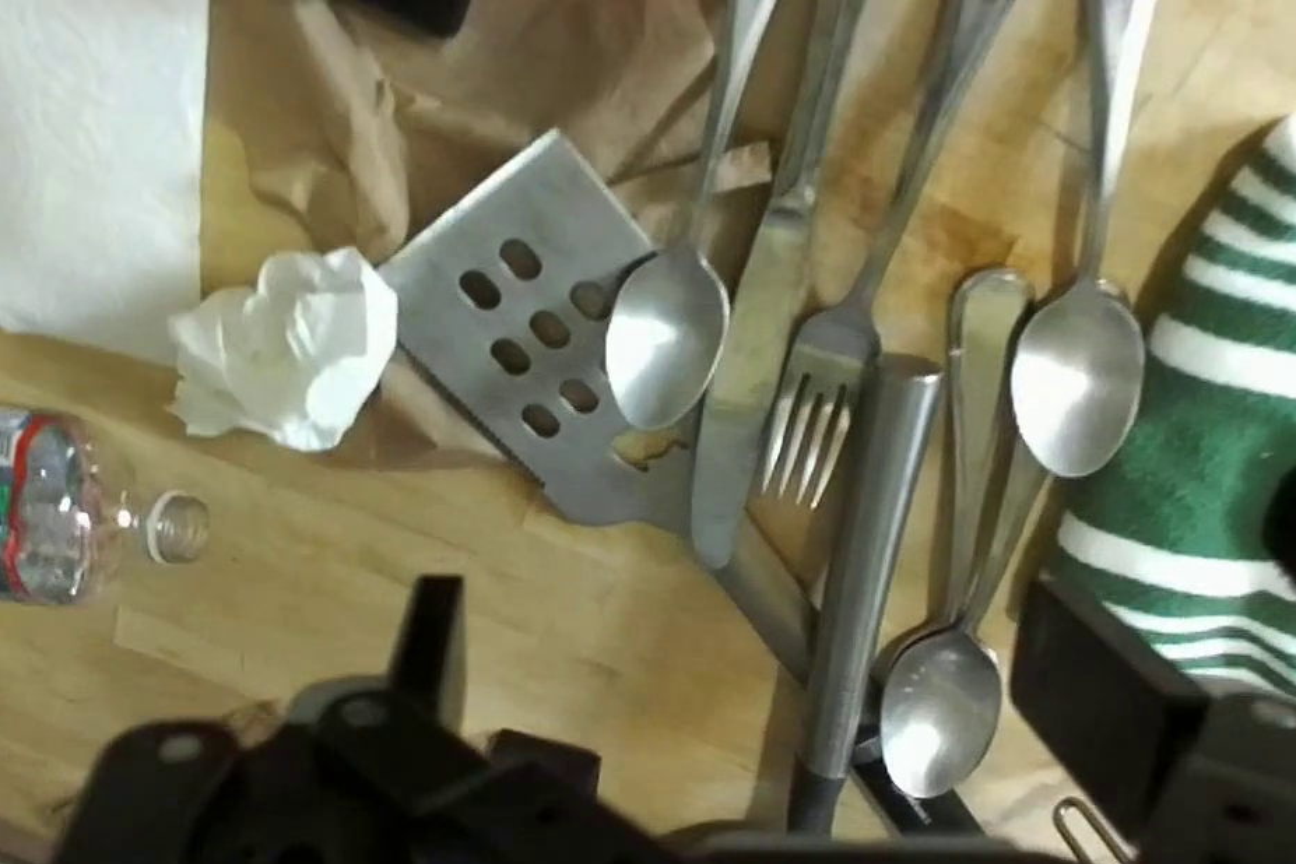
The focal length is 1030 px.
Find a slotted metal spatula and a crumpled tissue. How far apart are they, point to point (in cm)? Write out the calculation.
Slotted metal spatula: at (543, 369), depth ≈ 34.4 cm
Crumpled tissue: at (291, 351), depth ≈ 32.3 cm
Difference across the image ≈ 7.9 cm
Depth difference = 34.4 - 32.3 = 2.1 cm
Straight-line distance = √(difference across the image² + depth difference²) = √(7.9² + 2.1²) = 8.2 cm
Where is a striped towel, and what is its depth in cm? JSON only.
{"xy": [1249, 392], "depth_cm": 29.1}
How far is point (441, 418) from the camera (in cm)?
35.7
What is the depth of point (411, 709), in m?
0.116
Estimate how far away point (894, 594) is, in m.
0.373
